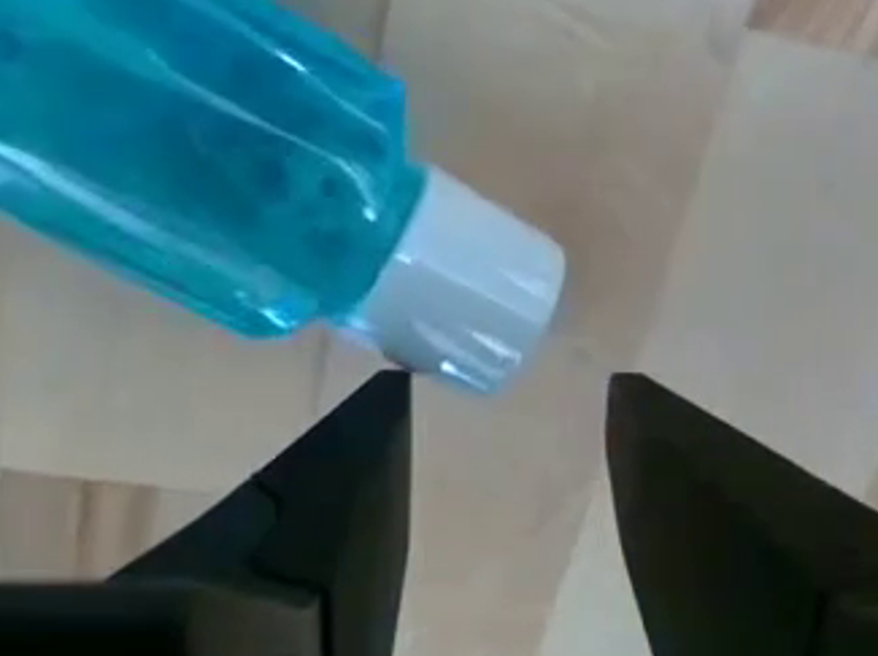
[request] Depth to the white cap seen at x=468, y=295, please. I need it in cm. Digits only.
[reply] 9.7
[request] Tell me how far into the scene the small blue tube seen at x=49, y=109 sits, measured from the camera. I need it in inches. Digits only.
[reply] 3.4
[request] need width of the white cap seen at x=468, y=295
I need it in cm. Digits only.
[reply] 1.9
